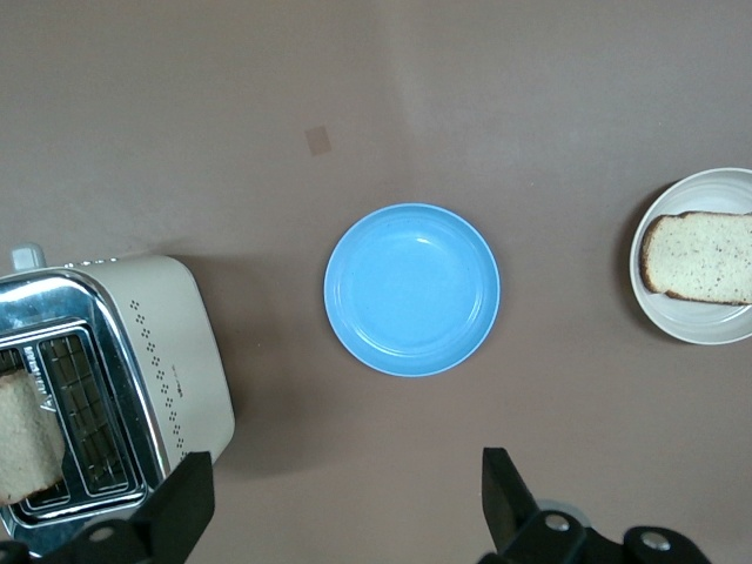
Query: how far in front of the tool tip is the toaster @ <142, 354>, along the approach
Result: 22.2 cm
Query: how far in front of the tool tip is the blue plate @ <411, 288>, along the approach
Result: 37.1 cm
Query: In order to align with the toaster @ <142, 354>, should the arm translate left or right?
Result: left
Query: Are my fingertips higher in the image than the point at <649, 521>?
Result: yes
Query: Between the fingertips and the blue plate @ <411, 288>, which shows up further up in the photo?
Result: the blue plate @ <411, 288>
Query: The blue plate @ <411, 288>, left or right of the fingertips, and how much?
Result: 4.7 cm to the right
